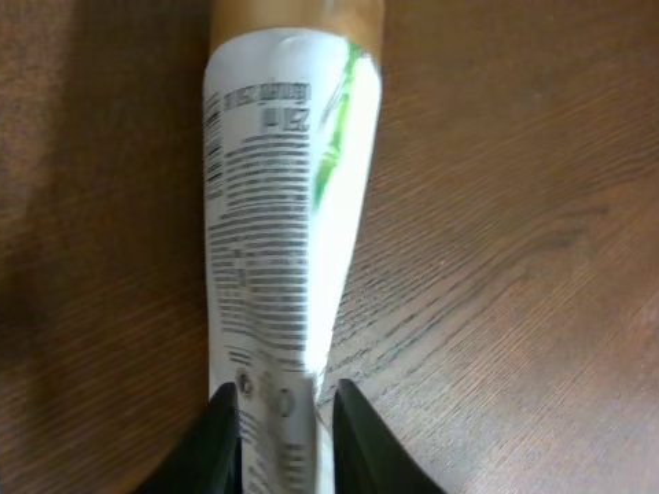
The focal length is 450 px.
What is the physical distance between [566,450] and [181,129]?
0.259 m

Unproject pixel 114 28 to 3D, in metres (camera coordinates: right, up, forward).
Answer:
(-0.061, 0.062, 0.120)

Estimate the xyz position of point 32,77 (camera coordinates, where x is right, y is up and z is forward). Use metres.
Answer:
(-0.077, 0.044, 0.108)

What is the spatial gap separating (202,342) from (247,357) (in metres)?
0.045

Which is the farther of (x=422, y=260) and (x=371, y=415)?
(x=422, y=260)

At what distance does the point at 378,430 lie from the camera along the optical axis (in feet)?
0.235

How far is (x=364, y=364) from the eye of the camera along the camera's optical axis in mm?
171

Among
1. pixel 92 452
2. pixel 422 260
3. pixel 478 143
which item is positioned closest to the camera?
pixel 92 452

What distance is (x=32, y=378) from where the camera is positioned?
107 millimetres

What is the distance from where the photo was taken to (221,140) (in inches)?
3.93

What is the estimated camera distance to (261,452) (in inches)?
3.56

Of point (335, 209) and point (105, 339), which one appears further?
point (105, 339)

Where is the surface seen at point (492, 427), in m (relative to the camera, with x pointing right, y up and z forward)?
(0.076, -0.085, 0.216)

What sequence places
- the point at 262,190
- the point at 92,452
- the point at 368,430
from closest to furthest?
the point at 368,430 → the point at 262,190 → the point at 92,452

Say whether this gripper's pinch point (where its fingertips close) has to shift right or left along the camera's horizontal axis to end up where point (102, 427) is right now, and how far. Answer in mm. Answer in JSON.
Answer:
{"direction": "left", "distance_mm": 53}

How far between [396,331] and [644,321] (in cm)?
22.7

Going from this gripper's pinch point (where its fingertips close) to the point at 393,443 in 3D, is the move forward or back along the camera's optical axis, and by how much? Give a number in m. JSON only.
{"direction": "back", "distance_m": 0.027}

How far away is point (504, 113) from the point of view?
0.741ft

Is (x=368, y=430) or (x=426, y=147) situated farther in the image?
(x=426, y=147)

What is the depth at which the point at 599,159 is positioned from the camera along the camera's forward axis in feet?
0.924

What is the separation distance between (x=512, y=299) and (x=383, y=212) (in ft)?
0.306

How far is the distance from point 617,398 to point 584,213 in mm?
119

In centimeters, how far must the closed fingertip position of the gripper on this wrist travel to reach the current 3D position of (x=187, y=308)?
5.2

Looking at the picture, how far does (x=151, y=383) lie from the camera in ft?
0.408

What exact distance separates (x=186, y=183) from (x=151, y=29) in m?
0.046

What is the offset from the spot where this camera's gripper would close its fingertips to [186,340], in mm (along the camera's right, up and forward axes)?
(-34, 6, 36)

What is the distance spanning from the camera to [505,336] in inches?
8.79
